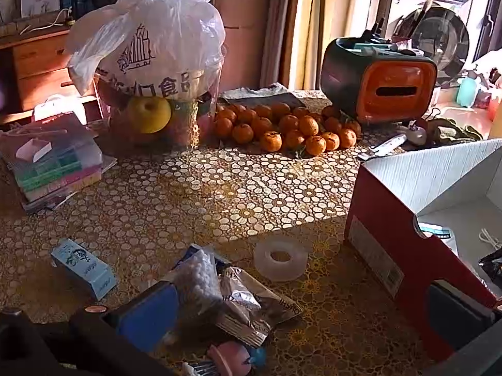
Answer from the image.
To reach the horizontal middle of the picture, the small blue carton near <83, 266> must slide right.
Left/right direction to push the foil packet to the small blue carton near <83, 266>: left.
With respect to the pink toy, the small blue carton near <83, 266> is positioned to the left in the frame.
Vertical direction in the photo, the tape roll to the pink toy: down.
